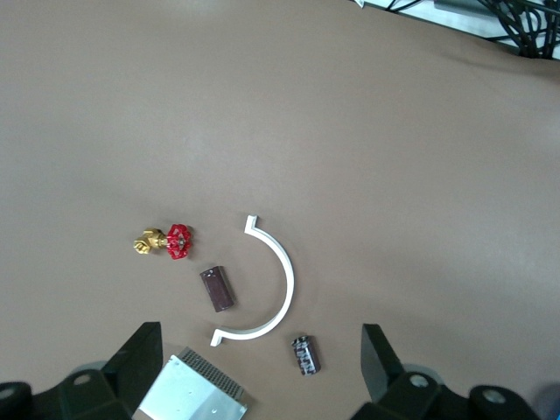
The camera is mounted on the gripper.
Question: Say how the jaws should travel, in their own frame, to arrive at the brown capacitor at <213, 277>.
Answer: Left by 9.0 cm, down by 5.7 cm, forward by 31.7 cm

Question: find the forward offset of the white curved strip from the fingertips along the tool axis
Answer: About 31.1 cm

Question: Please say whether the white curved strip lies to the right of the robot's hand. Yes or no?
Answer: No

